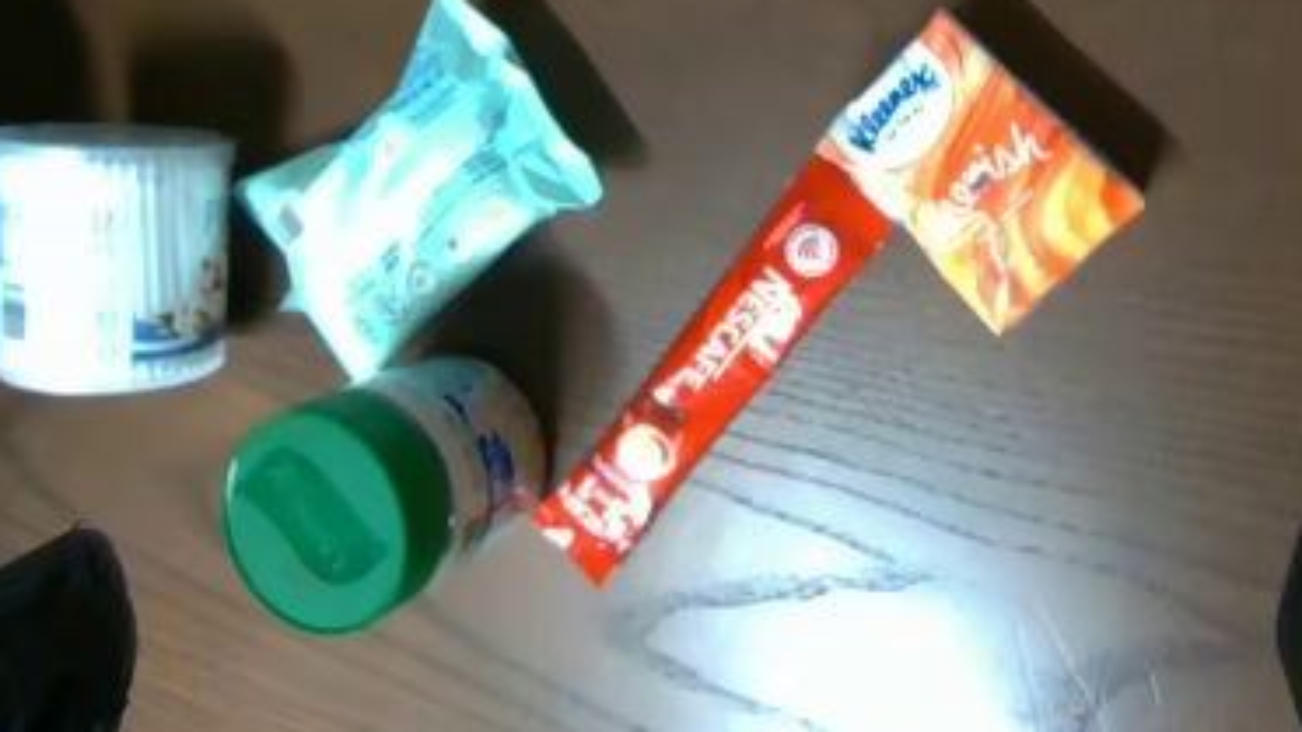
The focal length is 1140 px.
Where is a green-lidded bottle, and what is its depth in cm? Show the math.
Location: (390, 471)
Edge pixels: (243, 571), (520, 394)
Size in pixels = sqrt((520 - 243)**2 + (571 - 394)**2) = 329 px
True size ~ 9.7 cm
Depth = focal length * true size / size in pixels = 1140 * 9.7 / 329 = 33.6 cm
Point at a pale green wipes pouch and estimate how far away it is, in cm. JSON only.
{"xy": [390, 215], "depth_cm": 36.6}
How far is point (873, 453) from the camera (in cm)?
34.3
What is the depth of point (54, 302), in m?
0.367
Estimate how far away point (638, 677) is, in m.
0.379
